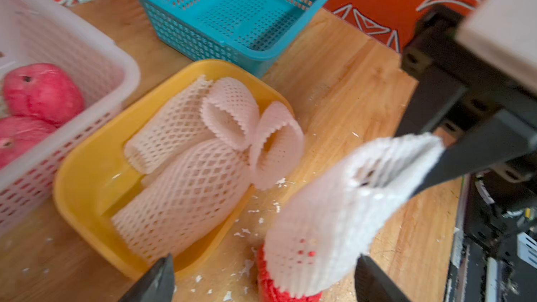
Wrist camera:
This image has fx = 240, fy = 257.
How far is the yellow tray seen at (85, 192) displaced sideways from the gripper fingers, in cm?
left: 18.3 centimeters
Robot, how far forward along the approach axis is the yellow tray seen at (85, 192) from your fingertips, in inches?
approximately 5.1 inches
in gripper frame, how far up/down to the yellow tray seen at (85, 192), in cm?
down: 7.4 centimeters
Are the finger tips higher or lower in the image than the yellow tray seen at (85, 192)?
lower
